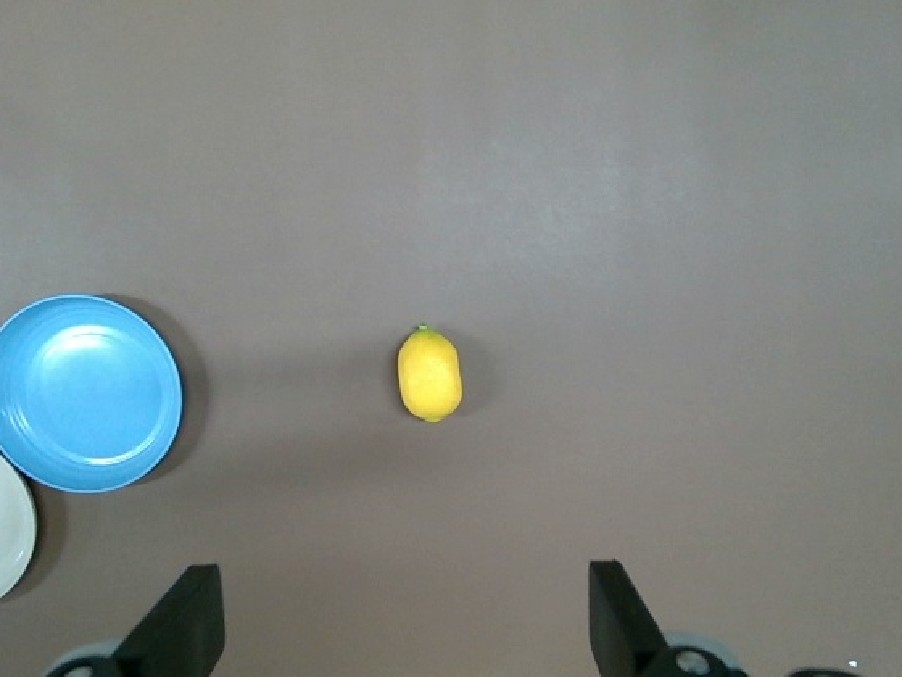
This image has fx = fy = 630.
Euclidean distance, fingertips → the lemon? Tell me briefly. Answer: Distance is 0.415 m.
